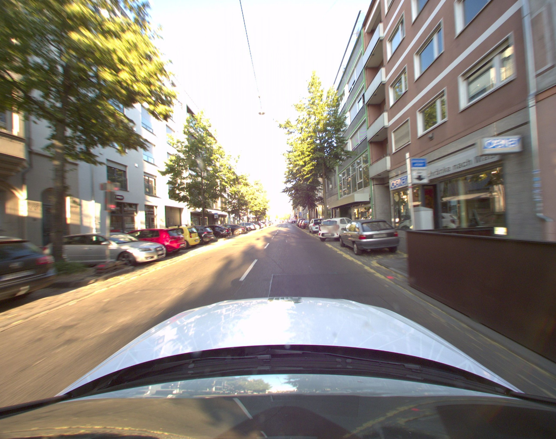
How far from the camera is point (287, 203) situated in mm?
30210

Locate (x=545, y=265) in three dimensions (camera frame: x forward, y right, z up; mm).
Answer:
(2133, 2707, -477)

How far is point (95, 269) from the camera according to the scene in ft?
24.1

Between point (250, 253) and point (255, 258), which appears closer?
point (255, 258)

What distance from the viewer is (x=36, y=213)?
10239 mm

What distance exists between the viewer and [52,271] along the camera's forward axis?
4767 millimetres

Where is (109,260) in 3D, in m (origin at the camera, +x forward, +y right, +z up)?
(8.00, -6.61, -1.60)

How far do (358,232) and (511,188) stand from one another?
462 centimetres

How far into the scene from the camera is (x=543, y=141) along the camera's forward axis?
5515 mm

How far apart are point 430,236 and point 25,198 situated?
16198 millimetres

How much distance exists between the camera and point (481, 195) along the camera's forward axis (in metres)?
10.8

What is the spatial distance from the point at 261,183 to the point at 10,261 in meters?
48.1

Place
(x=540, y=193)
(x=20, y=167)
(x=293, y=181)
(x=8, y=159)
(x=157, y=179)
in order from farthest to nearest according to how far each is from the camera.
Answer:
(x=293, y=181)
(x=157, y=179)
(x=20, y=167)
(x=8, y=159)
(x=540, y=193)

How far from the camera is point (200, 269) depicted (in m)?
7.12

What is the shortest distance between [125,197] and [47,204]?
5.19 metres

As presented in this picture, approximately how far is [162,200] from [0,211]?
462 inches

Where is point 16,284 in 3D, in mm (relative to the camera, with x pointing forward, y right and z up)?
(4154, -5299, -1316)

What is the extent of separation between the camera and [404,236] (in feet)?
15.0

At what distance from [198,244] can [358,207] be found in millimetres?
14235

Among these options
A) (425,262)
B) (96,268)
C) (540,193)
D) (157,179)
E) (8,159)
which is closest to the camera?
(425,262)

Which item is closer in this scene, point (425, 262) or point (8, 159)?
point (425, 262)

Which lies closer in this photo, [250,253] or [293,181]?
[250,253]

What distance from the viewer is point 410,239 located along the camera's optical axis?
442 cm
